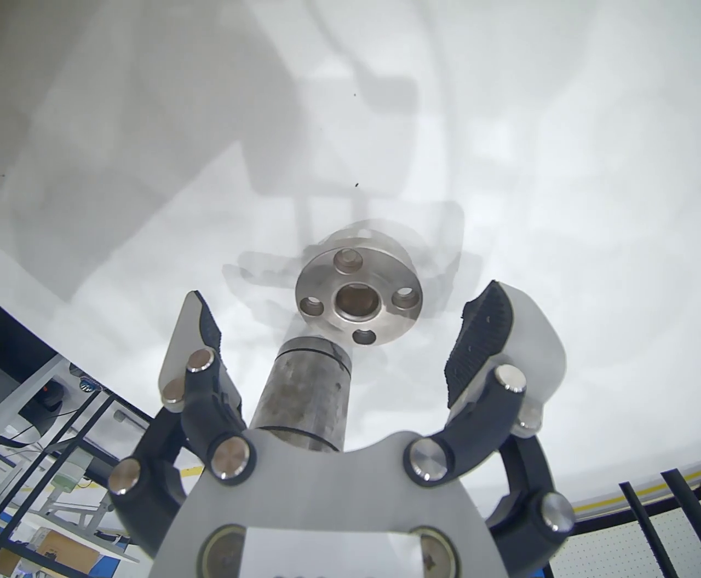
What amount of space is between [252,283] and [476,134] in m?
0.131

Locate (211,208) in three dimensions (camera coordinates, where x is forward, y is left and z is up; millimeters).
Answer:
(131, 63, 35)

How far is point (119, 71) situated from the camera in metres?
0.105

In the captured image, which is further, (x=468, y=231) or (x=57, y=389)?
(x=57, y=389)

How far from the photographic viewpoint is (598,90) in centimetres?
8.9

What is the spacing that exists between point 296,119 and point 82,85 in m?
0.100

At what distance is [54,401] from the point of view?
1366mm

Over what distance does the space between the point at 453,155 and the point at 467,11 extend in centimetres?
4.9

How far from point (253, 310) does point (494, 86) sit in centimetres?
16.0

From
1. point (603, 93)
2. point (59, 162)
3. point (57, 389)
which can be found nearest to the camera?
point (603, 93)

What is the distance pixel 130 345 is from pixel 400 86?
23.3 cm

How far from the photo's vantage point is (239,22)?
0.093m

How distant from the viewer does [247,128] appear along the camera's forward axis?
0.366 ft

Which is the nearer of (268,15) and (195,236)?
(268,15)

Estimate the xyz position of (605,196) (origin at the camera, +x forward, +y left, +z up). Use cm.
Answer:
(10.7, -12.3, 3.7)

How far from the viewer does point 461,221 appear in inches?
4.74

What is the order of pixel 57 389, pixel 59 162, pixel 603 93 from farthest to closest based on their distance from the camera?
pixel 57 389 → pixel 59 162 → pixel 603 93

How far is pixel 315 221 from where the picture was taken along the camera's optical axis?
129 millimetres

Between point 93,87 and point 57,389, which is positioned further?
point 57,389

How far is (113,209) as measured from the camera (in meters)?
0.137

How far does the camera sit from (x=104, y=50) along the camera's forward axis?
0.101m

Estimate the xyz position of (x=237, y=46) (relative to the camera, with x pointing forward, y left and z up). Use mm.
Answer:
(97, 38, 91)

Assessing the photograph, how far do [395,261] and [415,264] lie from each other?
17 millimetres
